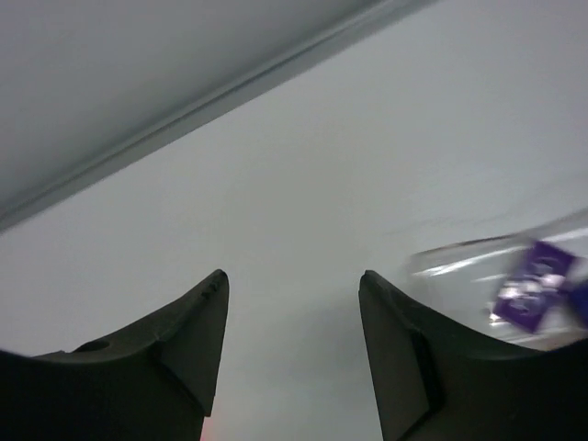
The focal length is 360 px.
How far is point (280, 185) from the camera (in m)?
0.38
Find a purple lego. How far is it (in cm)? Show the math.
Position in the image: (529, 291)
Edge pixels: (514, 323), (555, 247)
Size in pixels = √((555 - 514)² + (323 - 247)²) = 86 px
Physical size ≈ 6.0 cm
Depth = focal length · physical size / size in pixels = 360 · 6.0 / 86 = 25.1 cm
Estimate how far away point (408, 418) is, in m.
0.09
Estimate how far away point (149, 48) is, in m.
0.40
